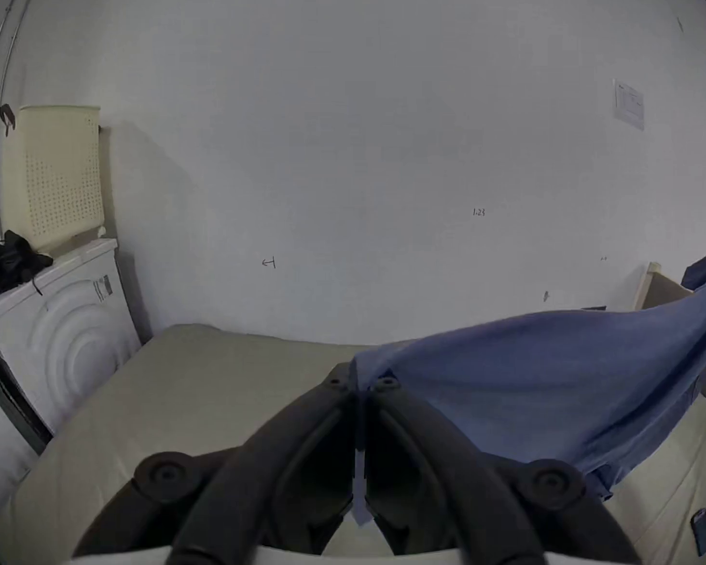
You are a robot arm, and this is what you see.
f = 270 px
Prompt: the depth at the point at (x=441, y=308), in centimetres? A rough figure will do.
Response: 89 centimetres

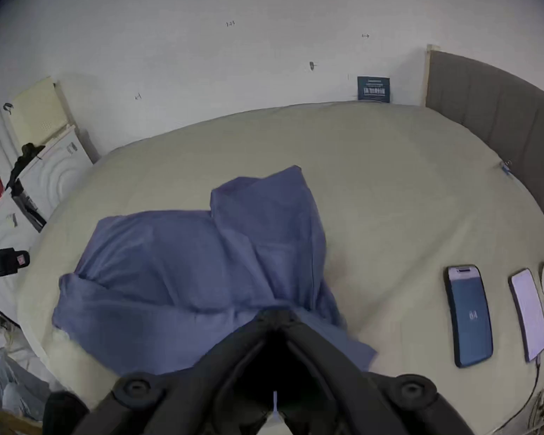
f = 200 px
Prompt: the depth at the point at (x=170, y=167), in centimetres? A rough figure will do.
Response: 60 centimetres

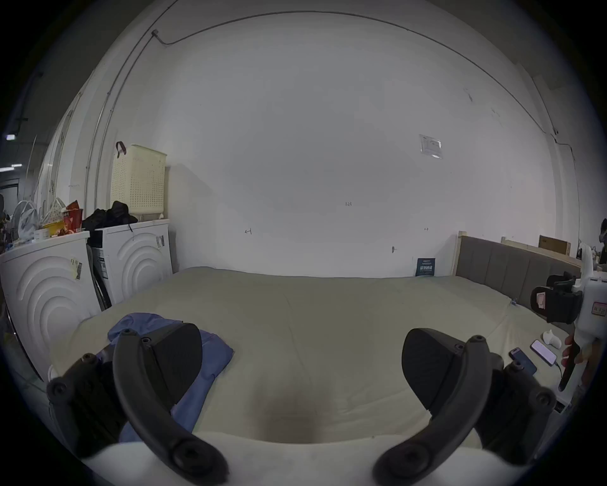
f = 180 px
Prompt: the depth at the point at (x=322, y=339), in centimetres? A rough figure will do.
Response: 52 centimetres

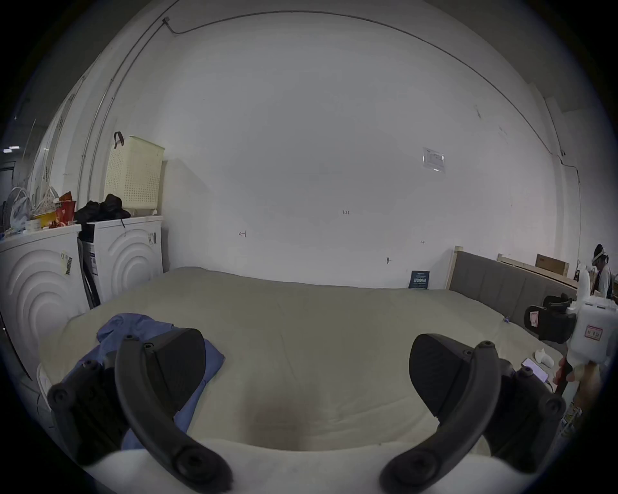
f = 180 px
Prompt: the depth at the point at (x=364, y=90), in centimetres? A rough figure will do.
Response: 99 centimetres

